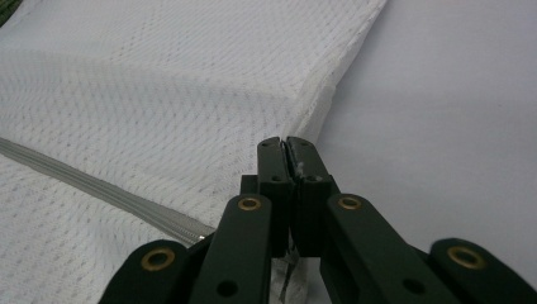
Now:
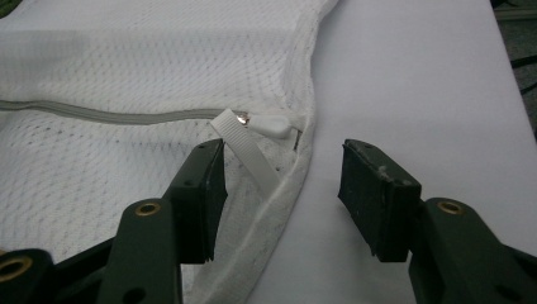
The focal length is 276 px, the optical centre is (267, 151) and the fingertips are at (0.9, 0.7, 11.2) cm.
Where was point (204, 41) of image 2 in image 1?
[193, 92]
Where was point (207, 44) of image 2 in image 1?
[196, 98]
